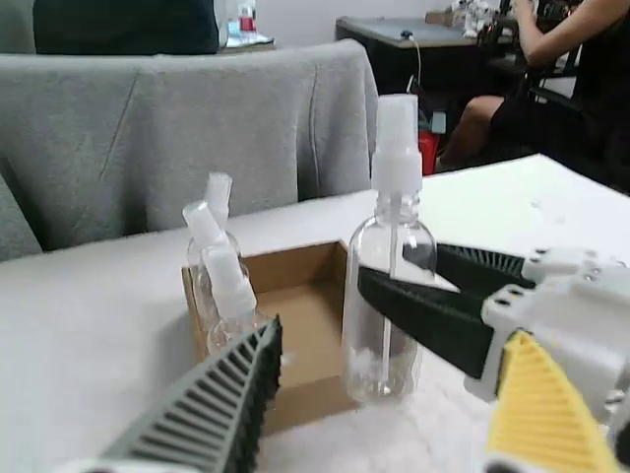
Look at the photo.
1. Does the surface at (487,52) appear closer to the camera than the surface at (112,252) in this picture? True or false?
false
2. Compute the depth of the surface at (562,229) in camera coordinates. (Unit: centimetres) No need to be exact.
54 cm
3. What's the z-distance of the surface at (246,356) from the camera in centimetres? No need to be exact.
11 cm
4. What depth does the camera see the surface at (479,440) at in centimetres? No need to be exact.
31 cm
